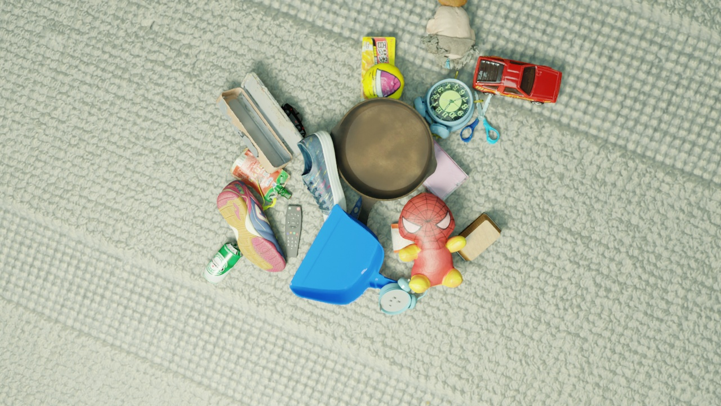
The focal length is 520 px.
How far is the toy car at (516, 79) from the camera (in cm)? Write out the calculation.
Edges: (474, 71), (559, 87)
Actual span ≈ 19.2 cm
Span in pixels = √((559 - 474)² + (87 - 71)²) = 86 px
Distance from the camera = focal length · actual span / span in pixels = 520 · 19.2 / 86 = 116.1 cm
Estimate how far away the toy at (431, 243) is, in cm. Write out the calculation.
Edges: (423, 192), (423, 292)
Actual span ≈ 22.2 cm
Span in pixels = 292 - 192 = 100 px
Distance from the camera = focal length · actual span / span in pixels = 520 · 22.2 / 100 = 115.4 cm
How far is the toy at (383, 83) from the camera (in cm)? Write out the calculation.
Edges: (362, 81), (404, 81)
Actual span ≈ 9.3 cm
Span in pixels = 404 - 362 = 42 px
Distance from the camera = focal length · actual span / span in pixels = 520 · 9.3 / 42 = 115.1 cm
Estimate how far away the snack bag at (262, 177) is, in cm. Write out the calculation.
Edges: (243, 150), (288, 198)
Actual span ≈ 15.7 cm
Span in pixels = √((288 - 243)² + (198 - 150)²) = 66 px
Distance from the camera = focal length · actual span / span in pixels = 520 · 15.7 / 66 = 123.7 cm
